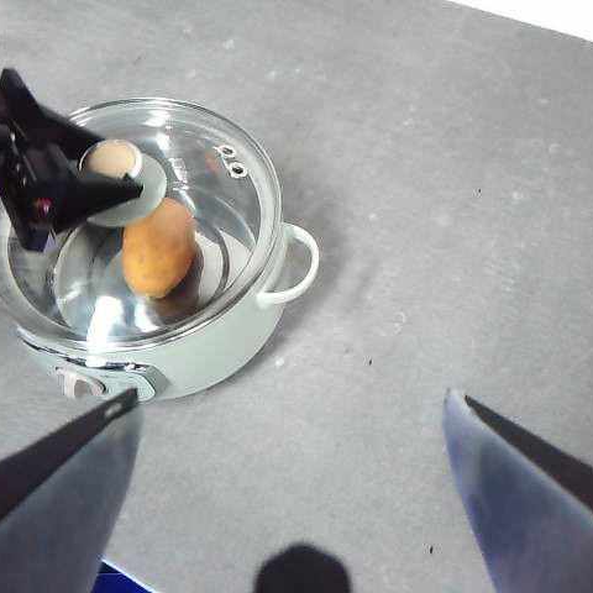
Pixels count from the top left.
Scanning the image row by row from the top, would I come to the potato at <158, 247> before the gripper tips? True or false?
True.

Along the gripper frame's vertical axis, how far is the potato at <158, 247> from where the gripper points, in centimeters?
Down: 5.9 cm.

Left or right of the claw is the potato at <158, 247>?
Left.

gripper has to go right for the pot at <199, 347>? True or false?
False.

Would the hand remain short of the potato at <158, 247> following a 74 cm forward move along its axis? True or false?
False.

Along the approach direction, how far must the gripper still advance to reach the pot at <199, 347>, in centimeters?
26.4 cm.

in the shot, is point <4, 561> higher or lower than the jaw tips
Lower.

